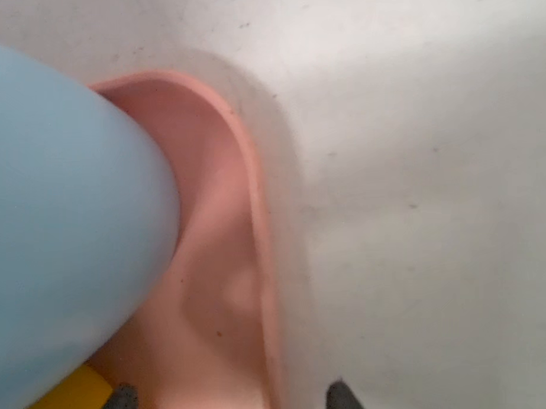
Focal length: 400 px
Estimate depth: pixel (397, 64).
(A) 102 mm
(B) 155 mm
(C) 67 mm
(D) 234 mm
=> A
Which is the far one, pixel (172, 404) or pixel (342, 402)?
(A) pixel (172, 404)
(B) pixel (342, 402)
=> A
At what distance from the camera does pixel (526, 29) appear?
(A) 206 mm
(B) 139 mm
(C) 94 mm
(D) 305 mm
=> C
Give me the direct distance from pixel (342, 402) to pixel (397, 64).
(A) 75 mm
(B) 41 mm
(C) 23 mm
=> A
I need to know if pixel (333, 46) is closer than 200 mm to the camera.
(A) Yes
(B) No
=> A
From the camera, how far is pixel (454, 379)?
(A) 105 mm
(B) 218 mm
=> A
